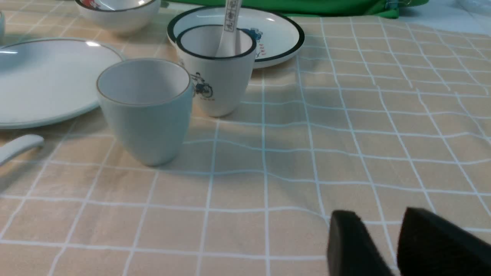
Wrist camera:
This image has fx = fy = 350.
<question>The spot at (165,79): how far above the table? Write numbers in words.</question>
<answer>six centimetres</answer>
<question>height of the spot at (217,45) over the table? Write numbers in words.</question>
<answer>six centimetres</answer>
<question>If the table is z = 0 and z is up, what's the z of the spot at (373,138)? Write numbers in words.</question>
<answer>zero centimetres</answer>
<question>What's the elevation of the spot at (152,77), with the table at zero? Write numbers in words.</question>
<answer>six centimetres</answer>
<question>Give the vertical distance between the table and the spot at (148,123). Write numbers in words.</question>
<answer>six centimetres</answer>
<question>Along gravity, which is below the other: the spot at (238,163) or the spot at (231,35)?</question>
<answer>the spot at (238,163)</answer>
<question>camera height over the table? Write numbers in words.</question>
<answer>twenty-three centimetres</answer>
